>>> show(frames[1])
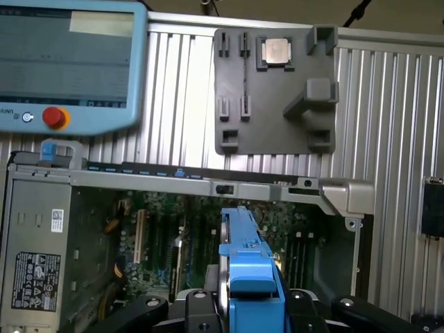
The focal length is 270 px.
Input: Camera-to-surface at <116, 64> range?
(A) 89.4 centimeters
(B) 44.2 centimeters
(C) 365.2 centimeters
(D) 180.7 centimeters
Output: (B) 44.2 centimeters
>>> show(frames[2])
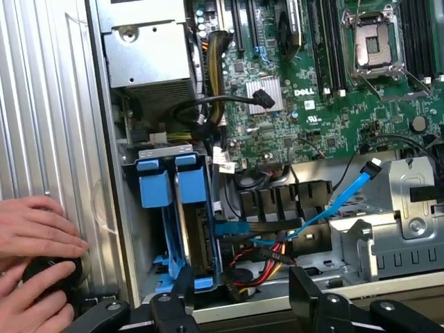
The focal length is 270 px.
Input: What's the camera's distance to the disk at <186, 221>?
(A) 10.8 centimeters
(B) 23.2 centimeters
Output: (B) 23.2 centimeters
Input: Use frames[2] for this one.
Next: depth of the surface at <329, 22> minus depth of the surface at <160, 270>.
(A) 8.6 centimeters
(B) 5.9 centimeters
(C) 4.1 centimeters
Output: (A) 8.6 centimeters
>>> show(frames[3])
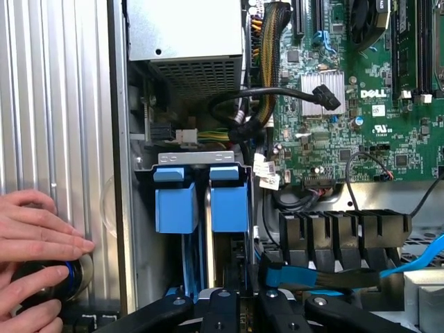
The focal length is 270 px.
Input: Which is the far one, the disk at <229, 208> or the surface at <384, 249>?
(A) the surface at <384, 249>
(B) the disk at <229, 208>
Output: (A) the surface at <384, 249>
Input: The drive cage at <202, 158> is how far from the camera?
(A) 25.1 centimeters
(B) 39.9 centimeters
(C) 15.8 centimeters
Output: (C) 15.8 centimeters
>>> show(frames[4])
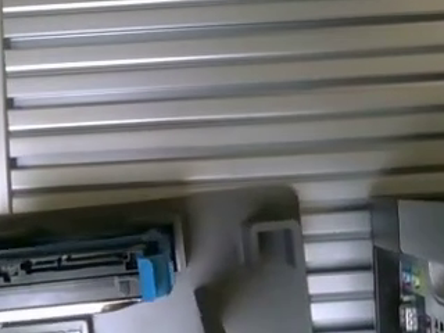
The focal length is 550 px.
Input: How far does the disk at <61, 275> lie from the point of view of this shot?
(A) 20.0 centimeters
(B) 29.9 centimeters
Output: (A) 20.0 centimeters
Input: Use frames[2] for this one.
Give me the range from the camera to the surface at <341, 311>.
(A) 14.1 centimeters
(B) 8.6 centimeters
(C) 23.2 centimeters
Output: (B) 8.6 centimeters
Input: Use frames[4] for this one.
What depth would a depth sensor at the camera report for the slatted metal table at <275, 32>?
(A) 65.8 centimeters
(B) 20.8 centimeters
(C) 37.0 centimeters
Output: (C) 37.0 centimeters
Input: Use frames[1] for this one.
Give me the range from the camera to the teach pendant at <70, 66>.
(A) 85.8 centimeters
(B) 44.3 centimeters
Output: (B) 44.3 centimeters
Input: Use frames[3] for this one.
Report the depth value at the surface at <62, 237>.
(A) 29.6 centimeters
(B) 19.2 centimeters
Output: (A) 29.6 centimeters
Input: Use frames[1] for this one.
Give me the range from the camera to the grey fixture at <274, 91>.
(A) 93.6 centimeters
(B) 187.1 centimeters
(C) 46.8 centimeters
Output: (C) 46.8 centimeters
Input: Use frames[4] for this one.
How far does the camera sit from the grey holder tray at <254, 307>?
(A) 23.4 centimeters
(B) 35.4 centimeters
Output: (B) 35.4 centimeters
